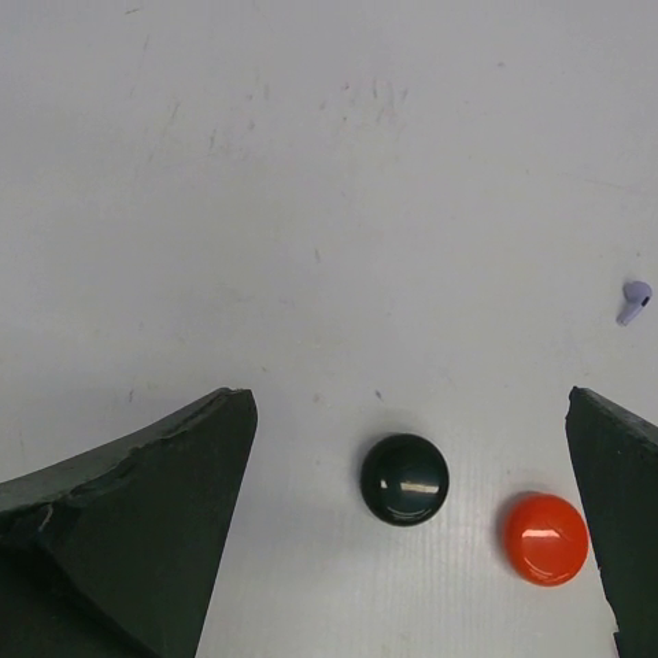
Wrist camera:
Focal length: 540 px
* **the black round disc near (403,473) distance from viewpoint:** 28.4 cm.
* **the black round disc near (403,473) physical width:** 4.8 cm.
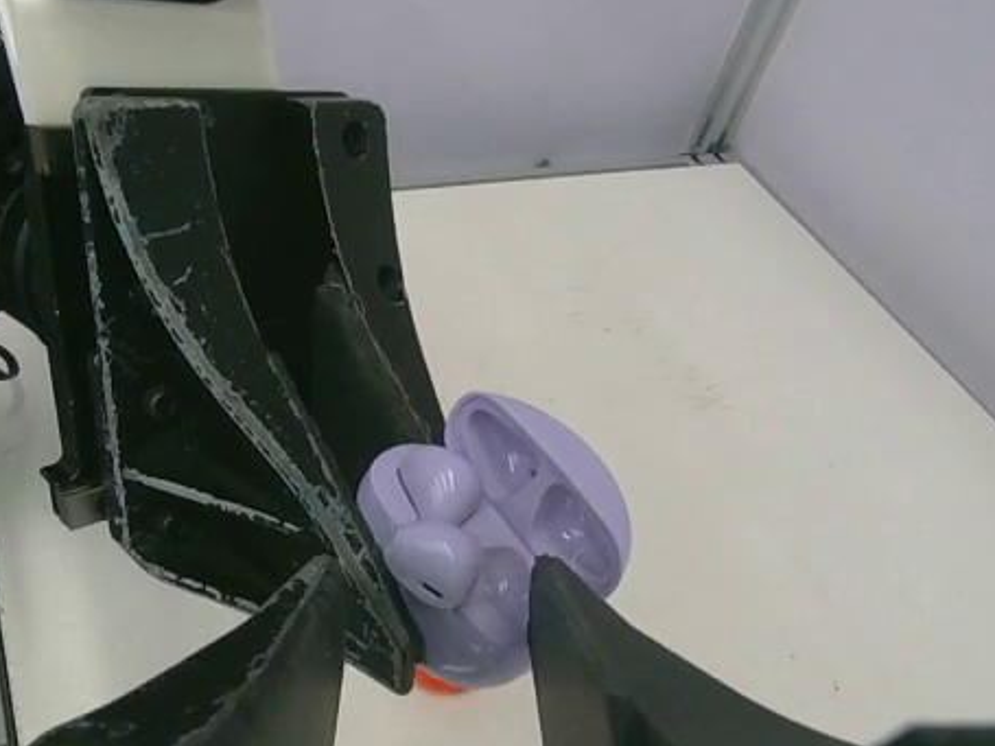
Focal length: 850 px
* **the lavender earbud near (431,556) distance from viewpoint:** 15.0 cm.
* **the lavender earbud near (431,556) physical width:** 1.7 cm.
